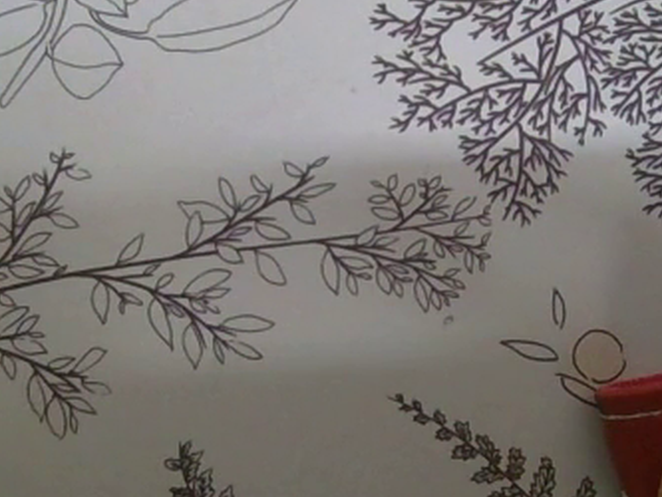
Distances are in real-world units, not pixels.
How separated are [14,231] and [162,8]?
0.114 feet

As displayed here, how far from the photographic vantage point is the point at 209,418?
0.10 metres

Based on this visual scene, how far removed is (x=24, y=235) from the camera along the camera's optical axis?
9.8 centimetres

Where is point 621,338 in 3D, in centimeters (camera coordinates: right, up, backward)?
(3.9, -1.2, -10.6)

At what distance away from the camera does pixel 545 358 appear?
10.5cm

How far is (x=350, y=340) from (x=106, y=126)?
1.66 inches

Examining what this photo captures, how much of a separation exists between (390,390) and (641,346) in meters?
0.04

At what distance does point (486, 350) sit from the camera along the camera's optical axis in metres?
0.10

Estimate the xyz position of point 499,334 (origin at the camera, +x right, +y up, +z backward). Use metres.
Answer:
(0.022, -0.011, -0.104)

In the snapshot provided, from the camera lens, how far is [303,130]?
0.10 m

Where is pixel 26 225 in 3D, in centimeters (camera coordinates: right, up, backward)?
(-3.9, 0.3, -9.8)

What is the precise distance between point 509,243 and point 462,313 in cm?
1.1

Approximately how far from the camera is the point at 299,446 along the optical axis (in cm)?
10.1

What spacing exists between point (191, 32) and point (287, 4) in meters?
0.01

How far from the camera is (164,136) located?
0.10m

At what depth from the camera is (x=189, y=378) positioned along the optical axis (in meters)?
0.10

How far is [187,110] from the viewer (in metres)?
0.10

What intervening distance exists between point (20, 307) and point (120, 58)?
34 mm
